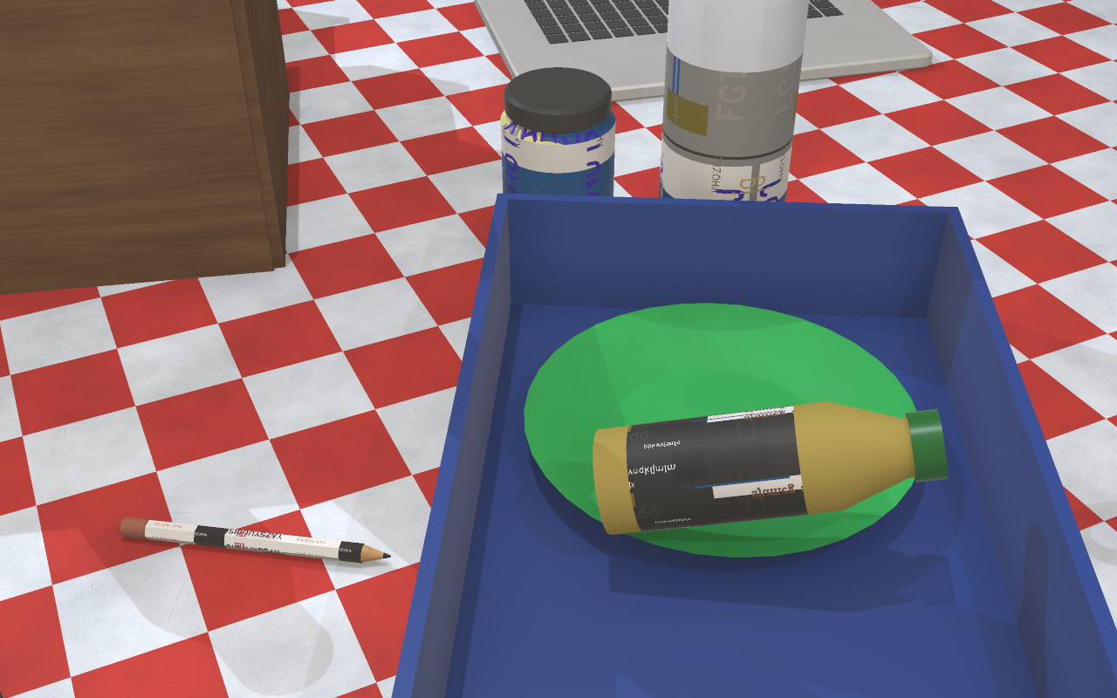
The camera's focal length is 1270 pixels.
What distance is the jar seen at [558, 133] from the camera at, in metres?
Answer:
0.748 m
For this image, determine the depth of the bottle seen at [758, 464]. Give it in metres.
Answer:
0.534 m
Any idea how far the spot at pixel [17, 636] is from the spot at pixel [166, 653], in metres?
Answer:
0.069 m
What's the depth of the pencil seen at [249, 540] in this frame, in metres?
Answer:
0.595 m
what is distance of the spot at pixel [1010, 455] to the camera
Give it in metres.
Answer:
0.575 m
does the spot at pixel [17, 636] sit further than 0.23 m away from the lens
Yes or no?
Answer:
yes
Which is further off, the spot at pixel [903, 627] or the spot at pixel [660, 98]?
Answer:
the spot at pixel [660, 98]
